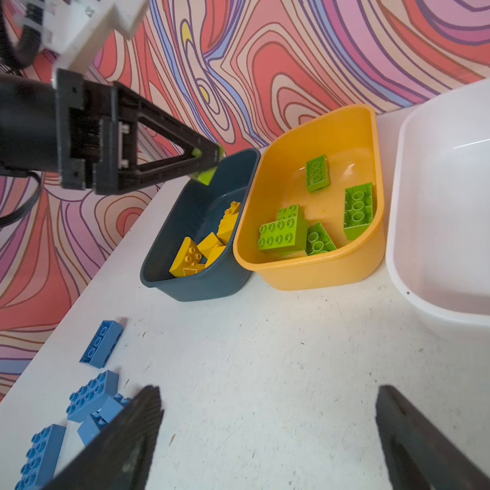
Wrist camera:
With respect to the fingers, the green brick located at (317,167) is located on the right.
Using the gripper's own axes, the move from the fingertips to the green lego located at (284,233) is 27 millimeters right, 48 millimeters down and 233 millimeters forward.
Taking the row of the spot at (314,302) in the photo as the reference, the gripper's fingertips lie below it.
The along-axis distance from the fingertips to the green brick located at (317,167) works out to 357 millimeters.
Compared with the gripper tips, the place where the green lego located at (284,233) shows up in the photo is higher.
